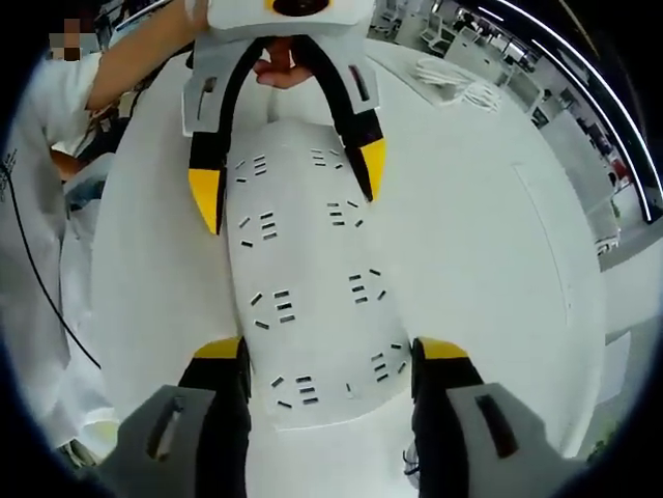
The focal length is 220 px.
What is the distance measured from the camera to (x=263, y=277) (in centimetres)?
11.4

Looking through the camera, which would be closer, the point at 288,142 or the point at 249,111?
the point at 288,142

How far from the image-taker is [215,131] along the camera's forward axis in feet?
0.32

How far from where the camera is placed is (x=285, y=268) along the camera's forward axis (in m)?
0.12

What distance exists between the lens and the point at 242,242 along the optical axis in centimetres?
12.1

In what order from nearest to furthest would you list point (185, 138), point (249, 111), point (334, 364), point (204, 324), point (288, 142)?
point (334, 364), point (204, 324), point (288, 142), point (185, 138), point (249, 111)

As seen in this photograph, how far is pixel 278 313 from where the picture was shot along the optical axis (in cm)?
10.8

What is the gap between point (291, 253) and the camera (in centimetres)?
11.9

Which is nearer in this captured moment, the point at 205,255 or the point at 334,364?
the point at 334,364

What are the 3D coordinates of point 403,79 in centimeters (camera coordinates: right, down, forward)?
(12.5, -28.8, 27.8)

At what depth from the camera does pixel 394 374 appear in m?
0.10

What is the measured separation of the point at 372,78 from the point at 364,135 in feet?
0.14

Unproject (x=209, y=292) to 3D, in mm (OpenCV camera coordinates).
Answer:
(-81, 30, 128)

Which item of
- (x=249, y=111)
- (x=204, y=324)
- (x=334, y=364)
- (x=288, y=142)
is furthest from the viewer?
(x=249, y=111)

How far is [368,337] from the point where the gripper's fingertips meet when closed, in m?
0.02

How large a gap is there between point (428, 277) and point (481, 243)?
0.08 metres

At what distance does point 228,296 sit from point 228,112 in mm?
115

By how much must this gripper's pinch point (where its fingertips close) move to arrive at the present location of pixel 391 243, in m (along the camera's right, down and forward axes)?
(0.035, -0.058, 0.035)

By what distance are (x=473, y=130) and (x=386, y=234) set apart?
0.28 m

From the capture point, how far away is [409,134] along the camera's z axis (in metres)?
0.22

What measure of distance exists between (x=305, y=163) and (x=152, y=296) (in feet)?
0.48

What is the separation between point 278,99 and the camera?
203 mm

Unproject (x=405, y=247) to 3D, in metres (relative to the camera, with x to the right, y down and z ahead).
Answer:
(0.058, 0.000, 0.164)

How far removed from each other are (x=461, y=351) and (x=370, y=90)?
0.524 feet

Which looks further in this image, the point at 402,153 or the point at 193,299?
the point at 402,153

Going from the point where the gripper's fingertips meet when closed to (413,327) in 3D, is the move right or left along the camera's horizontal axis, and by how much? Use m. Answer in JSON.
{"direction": "right", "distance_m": 0.049}

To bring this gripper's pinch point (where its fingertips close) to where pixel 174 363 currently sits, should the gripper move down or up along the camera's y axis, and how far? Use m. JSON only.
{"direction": "down", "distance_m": 0.024}
